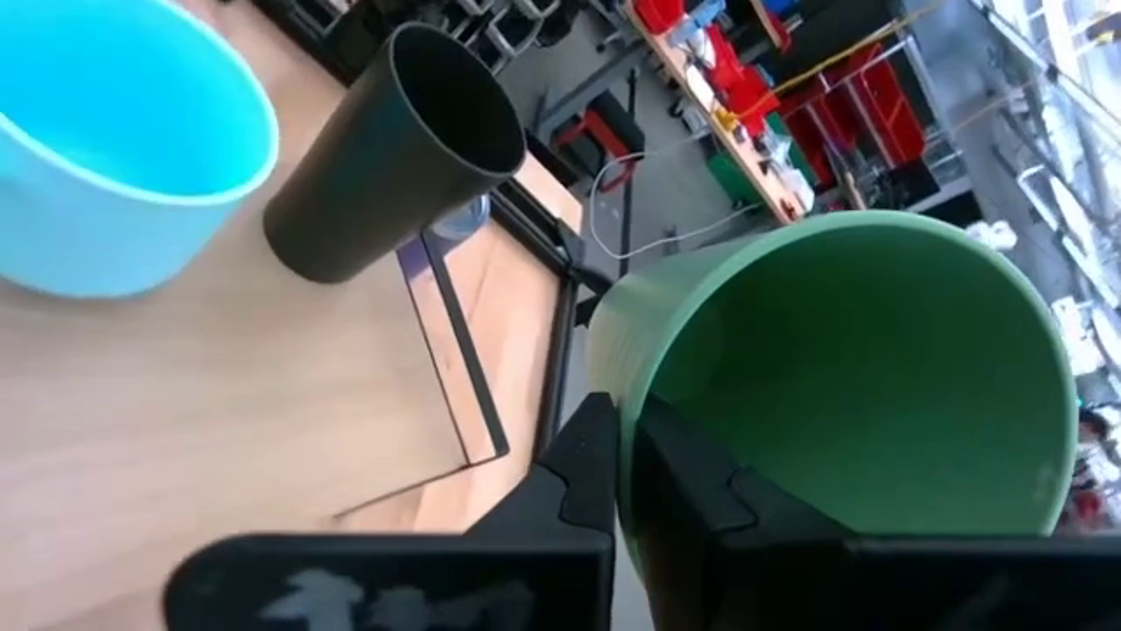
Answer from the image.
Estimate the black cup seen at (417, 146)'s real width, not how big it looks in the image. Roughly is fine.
0.06 metres
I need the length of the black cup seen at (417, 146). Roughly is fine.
0.14 metres
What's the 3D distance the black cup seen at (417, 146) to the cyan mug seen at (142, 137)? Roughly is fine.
0.12 metres
